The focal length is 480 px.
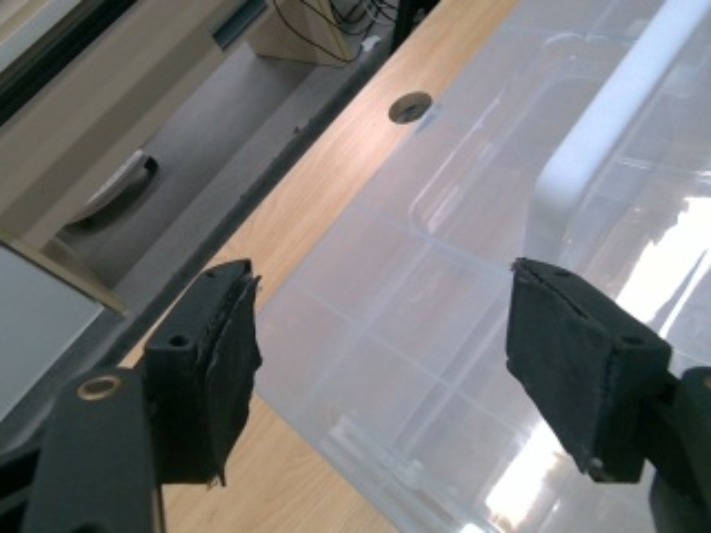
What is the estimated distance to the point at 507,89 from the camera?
1.549ft

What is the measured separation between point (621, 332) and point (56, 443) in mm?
78

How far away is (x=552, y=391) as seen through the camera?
0.291 ft

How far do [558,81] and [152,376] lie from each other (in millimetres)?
476

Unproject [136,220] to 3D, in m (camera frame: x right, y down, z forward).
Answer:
(-0.797, -0.166, 1.707)

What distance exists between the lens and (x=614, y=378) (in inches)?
2.83

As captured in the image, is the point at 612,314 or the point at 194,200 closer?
the point at 612,314

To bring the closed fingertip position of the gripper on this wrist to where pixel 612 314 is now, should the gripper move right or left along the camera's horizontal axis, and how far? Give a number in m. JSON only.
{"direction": "right", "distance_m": 0.036}

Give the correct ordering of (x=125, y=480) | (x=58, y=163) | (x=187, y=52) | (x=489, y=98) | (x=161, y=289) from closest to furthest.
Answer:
(x=125, y=480) → (x=489, y=98) → (x=58, y=163) → (x=187, y=52) → (x=161, y=289)

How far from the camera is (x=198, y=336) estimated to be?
72 mm

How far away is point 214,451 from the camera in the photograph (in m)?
0.075

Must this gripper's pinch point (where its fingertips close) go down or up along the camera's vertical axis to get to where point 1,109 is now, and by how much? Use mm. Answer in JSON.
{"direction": "up", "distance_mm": 284}

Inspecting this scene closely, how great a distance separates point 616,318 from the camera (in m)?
0.078

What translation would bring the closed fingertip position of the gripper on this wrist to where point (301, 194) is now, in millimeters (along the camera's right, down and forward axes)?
(-64, -84, 406)

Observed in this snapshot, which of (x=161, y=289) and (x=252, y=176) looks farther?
(x=252, y=176)

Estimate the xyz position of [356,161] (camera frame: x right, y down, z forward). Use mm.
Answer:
(1, -113, 514)

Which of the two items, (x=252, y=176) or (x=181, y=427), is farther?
(x=252, y=176)

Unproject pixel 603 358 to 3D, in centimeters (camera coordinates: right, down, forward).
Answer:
(3.7, 1.4, 7.4)

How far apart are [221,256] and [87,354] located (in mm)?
1131

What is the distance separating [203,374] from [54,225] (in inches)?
56.02

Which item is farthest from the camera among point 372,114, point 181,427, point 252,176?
point 252,176

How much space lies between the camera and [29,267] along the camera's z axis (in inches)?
47.88

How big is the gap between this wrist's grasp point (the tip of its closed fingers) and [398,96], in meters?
0.478

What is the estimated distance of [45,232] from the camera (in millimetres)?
1240

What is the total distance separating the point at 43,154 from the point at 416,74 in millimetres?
1061

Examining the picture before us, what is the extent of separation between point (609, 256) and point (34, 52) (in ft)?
4.107

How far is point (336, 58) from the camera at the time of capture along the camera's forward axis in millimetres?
1689
